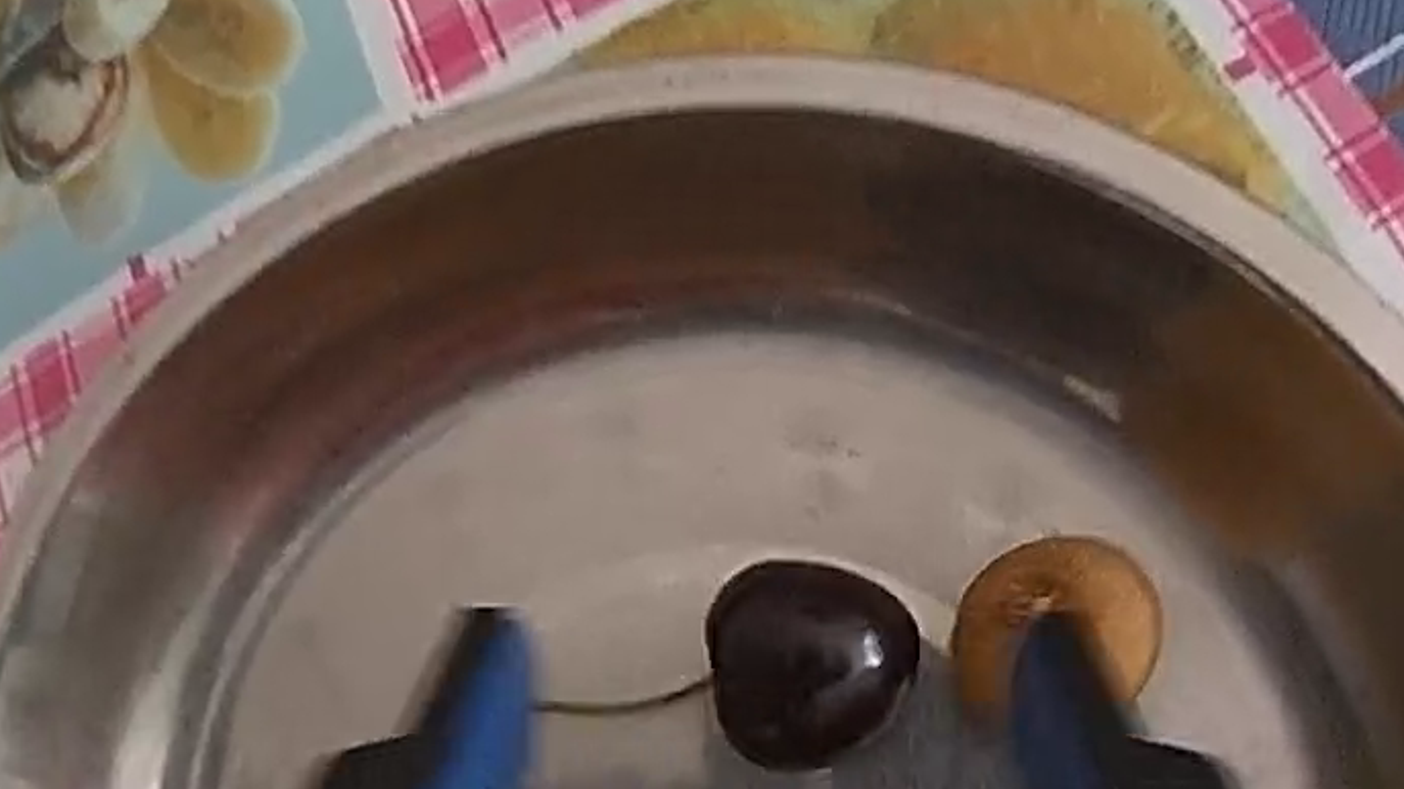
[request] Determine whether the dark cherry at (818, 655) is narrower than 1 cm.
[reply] no
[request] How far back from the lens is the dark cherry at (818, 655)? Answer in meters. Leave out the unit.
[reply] 0.15
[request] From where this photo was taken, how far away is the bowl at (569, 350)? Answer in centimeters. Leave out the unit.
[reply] 19
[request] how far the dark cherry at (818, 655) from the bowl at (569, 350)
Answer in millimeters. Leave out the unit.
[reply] 61
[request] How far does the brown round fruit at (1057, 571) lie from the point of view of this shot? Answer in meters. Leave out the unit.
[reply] 0.15
